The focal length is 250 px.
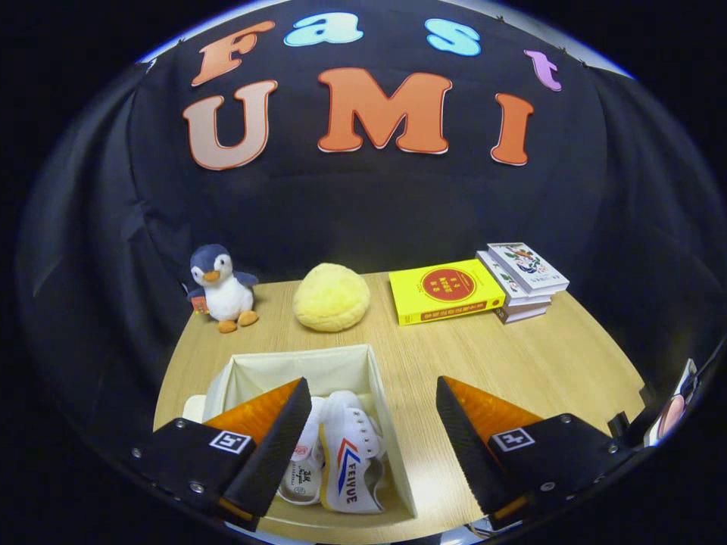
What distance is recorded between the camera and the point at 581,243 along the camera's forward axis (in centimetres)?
78.7

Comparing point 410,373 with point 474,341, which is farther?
point 474,341

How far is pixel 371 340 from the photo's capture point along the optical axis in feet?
1.678

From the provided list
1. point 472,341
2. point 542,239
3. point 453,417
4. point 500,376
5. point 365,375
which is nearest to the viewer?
point 453,417

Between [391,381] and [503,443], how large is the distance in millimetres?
397

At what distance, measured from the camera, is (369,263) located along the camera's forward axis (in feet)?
2.646

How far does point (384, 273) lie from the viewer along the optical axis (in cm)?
74.0

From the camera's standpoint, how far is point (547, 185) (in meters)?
0.658

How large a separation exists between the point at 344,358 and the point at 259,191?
615mm

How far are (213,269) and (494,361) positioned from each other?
63.9 centimetres

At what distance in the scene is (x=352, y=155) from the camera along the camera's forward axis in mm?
606

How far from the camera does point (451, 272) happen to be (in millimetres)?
629

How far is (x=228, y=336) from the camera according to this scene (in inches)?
20.54

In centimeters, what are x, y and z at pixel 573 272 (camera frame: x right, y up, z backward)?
(100.3, 1.6, -87.7)

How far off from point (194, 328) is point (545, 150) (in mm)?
1270

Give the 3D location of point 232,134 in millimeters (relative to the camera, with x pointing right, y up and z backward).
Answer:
(-384, 465, -541)

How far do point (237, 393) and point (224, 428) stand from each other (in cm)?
24.3

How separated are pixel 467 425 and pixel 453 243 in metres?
0.757

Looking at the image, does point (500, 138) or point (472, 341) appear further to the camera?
point (500, 138)

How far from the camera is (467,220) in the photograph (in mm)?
728

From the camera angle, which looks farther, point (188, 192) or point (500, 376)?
point (188, 192)

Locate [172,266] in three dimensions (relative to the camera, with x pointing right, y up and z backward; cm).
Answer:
(-76.6, 3.9, -77.9)

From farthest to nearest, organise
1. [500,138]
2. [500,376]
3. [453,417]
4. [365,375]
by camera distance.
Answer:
1. [500,138]
2. [500,376]
3. [365,375]
4. [453,417]
